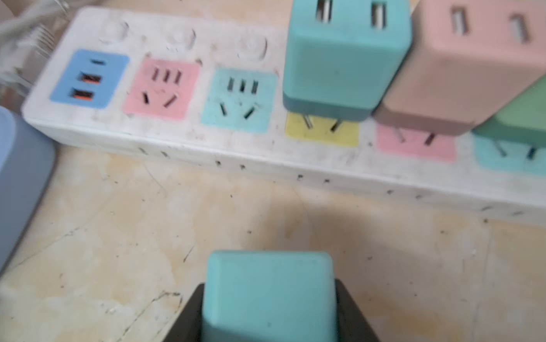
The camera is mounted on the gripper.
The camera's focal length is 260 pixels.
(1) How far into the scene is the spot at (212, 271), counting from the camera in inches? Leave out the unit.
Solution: 3.2
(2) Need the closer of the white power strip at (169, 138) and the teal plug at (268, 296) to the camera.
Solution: teal plug
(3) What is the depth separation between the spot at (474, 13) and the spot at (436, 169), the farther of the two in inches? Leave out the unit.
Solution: 1.3
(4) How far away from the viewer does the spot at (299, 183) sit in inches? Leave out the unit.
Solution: 5.4
